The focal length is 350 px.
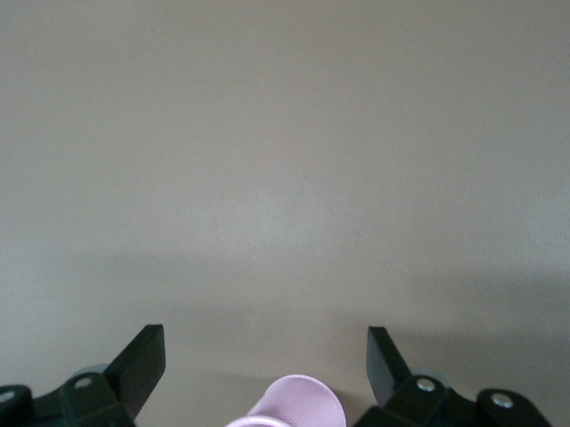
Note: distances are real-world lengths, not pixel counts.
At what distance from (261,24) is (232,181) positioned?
173 millimetres

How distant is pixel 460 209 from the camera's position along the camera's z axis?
11.57 inches

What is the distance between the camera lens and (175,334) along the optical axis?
0.363 m

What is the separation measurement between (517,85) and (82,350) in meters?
0.519

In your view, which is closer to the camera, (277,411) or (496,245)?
(277,411)

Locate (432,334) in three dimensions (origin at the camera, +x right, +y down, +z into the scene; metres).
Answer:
(0.123, 0.100, 0.291)

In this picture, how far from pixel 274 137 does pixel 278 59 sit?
84 millimetres

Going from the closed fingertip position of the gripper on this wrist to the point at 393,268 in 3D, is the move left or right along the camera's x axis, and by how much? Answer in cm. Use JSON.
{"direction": "right", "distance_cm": 10.4}

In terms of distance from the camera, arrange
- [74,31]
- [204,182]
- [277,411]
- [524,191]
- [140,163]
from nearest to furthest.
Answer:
[277,411], [524,191], [204,182], [140,163], [74,31]

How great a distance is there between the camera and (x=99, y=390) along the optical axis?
0.100 meters

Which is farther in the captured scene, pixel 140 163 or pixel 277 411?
pixel 140 163

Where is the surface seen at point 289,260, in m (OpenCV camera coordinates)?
(0.002, 0.042, 0.334)

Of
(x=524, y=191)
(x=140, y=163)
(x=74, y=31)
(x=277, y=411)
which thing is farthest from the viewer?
(x=74, y=31)

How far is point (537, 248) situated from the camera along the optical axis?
10.82 inches

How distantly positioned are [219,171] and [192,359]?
0.650 ft

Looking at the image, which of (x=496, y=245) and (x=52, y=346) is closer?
(x=496, y=245)

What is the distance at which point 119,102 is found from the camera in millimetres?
416

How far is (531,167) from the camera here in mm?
281

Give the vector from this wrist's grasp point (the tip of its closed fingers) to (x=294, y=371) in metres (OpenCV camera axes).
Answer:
(0.017, 0.082, 0.158)

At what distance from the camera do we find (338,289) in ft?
1.043

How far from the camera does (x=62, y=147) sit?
43.6 centimetres

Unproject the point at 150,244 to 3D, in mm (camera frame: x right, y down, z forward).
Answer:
(-153, 30, 383)

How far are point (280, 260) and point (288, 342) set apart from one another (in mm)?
78

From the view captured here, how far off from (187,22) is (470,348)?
0.443m

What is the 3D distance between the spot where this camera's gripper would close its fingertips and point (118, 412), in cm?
8.7

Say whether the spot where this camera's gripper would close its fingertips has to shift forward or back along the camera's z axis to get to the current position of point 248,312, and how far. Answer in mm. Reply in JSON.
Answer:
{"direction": "forward", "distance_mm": 177}

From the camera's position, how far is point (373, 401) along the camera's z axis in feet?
0.982
